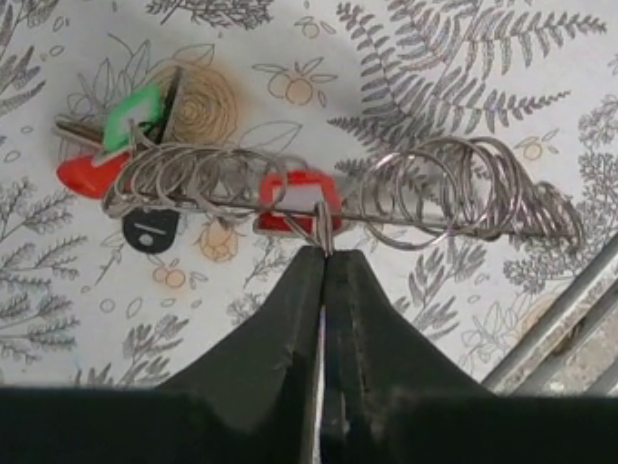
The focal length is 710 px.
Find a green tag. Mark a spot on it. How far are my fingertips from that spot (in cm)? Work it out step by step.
Where the fingertips would meet: at (320, 264), depth: about 14.9 cm
Green tag: at (139, 110), depth: about 26.5 cm
Forward = object depth - fingertip depth = 26.5 - 14.9 = 11.6 cm
Right of the fingertips: about -7.1 cm
Down from the fingertips: about -4.3 cm
Straight-line distance = sqrt(forward^2 + right^2 + down^2) = sqrt(11.6^2 + (-7.1)^2 + (-4.3)^2) = 14.3 cm
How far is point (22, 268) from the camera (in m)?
0.297
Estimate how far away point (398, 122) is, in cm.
28.6
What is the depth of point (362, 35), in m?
0.273
